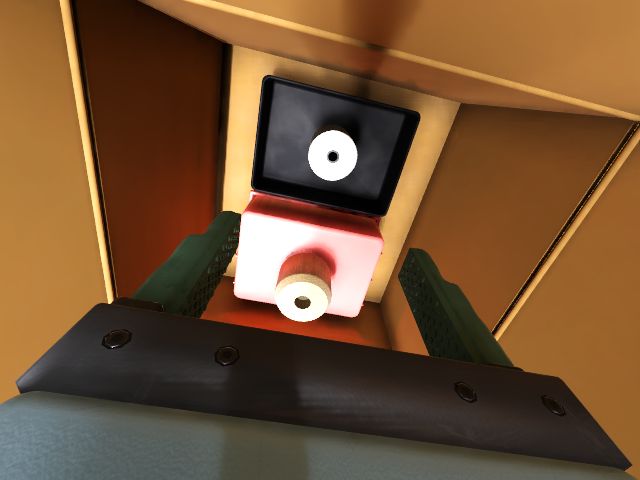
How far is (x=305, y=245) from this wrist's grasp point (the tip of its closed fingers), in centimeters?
30.3

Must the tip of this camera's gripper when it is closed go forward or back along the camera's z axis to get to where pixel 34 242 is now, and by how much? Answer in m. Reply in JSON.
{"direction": "forward", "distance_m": 0.031}

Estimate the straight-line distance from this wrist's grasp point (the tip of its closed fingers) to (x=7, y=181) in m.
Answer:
0.181

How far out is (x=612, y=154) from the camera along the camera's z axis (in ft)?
0.672

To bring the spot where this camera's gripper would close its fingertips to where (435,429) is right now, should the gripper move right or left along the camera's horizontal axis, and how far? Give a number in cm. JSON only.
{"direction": "right", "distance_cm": 1.9}

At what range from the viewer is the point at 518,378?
0.068 meters

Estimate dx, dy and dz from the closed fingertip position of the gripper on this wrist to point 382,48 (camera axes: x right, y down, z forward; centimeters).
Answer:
(3.5, -11.8, 1.9)

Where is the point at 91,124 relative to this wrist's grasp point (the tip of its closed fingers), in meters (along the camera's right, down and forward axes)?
(-0.159, -0.083, 0.044)

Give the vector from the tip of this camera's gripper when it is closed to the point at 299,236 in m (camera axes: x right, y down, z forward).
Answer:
(-0.034, -0.009, 0.294)

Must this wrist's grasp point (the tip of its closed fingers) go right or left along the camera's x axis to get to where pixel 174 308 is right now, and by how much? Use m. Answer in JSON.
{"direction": "left", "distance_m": 0.043}

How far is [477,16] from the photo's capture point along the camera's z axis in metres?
0.112

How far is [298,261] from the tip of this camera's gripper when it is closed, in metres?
0.277

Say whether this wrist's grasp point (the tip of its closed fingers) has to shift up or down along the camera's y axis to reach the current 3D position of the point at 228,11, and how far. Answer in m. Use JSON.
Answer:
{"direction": "up", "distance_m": 0.135}

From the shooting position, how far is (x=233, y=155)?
0.476 m

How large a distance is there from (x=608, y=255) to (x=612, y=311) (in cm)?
3.8

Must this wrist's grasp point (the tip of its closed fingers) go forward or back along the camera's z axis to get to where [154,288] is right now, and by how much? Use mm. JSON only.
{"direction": "back", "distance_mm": 68}

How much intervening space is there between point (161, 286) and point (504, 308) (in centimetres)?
29.9

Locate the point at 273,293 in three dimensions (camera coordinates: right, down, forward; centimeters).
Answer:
(-8.1, 9.4, 49.9)

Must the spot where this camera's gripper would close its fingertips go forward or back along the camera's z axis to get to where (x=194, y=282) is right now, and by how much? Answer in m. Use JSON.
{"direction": "back", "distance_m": 0.061}

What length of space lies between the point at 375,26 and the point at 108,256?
25.8cm
